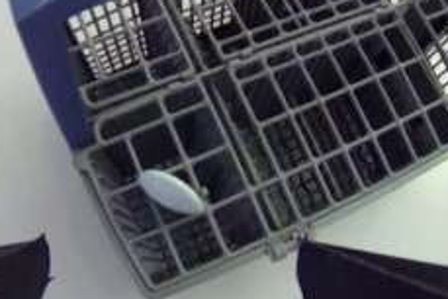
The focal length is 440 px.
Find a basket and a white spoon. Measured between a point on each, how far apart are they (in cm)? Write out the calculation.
Basket: at (349, 92), depth ≈ 17.1 cm
White spoon: at (175, 184), depth ≈ 14.1 cm
Offset in the image plane ≈ 7.9 cm
Depth offset = 17.1 − 14.1 = 3.0 cm
Distance = √(offset in the image plane² + depth offset²) = √(7.9² + 3.0²) = 8.5 cm
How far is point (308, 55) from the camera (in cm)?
17.6
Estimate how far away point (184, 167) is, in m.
0.165
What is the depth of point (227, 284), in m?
0.267
